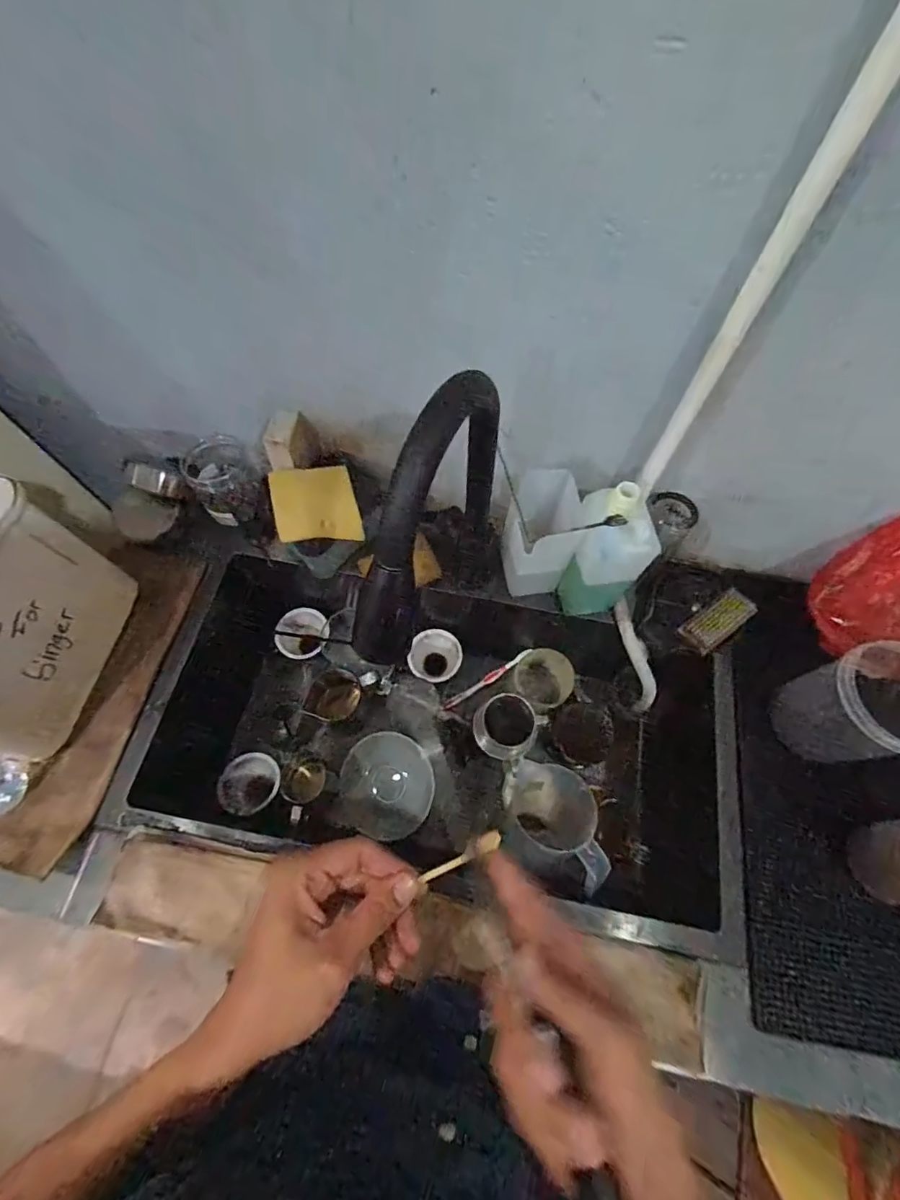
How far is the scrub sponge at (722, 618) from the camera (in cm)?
64.4
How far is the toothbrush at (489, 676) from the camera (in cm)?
81.0
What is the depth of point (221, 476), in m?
0.653
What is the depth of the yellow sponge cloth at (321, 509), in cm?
61.2
